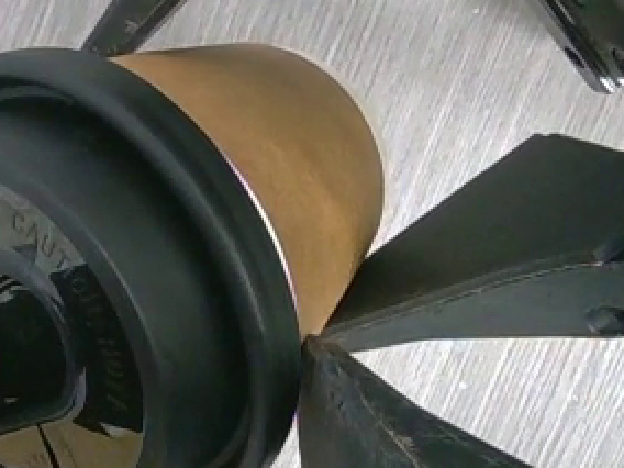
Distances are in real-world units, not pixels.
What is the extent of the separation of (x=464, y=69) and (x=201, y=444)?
286 millimetres

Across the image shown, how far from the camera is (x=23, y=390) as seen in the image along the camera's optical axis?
0.127m

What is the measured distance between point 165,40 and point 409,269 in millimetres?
216

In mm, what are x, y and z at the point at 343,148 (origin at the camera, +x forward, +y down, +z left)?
(177, -17, -6)

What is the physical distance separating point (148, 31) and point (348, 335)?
7.5 centimetres

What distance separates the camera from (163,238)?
4.67 inches

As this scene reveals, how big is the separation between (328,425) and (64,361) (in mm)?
39

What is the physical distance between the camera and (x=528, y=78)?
1.271ft

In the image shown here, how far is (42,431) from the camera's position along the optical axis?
0.129 metres

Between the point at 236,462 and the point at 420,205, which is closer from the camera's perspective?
the point at 236,462

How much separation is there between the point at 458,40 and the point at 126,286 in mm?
296

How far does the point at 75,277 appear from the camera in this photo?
0.116 metres

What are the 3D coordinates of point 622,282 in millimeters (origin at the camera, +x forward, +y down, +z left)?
(141, 7, -47)

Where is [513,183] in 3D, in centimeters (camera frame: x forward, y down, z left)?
(18.8, -1.0, -4.1)

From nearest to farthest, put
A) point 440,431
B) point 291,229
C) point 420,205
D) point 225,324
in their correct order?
point 440,431
point 225,324
point 291,229
point 420,205

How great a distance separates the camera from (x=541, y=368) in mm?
394

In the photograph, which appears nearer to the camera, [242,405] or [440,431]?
[440,431]

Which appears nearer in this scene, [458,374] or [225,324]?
[225,324]

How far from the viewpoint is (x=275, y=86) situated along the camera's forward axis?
16.8 cm

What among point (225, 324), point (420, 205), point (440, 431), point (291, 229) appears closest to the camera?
point (440, 431)

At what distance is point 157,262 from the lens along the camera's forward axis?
117mm

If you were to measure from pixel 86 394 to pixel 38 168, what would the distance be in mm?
34

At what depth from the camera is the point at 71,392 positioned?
0.401 feet
